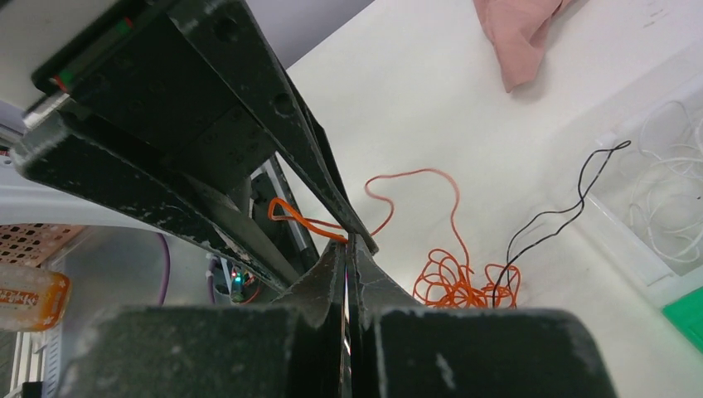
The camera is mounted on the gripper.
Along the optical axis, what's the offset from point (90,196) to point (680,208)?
About 7 in further away.
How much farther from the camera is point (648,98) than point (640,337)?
Point (648,98) is 3 in farther back.
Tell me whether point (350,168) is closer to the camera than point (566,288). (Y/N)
N
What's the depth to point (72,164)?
I'd estimate 4 in.
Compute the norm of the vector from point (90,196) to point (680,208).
Straight line: 16 in.
